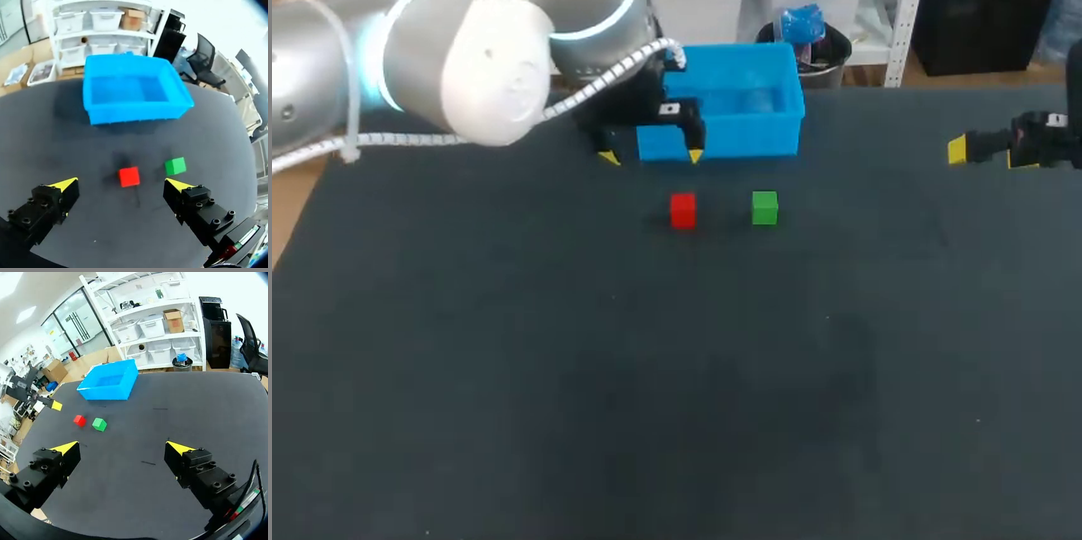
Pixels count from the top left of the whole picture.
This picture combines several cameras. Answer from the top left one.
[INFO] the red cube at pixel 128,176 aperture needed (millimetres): 34
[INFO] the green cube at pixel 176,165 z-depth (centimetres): 20.8
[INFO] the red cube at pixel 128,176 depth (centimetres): 18.8
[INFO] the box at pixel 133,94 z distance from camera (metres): 0.290
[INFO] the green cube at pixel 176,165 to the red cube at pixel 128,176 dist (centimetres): 9.7
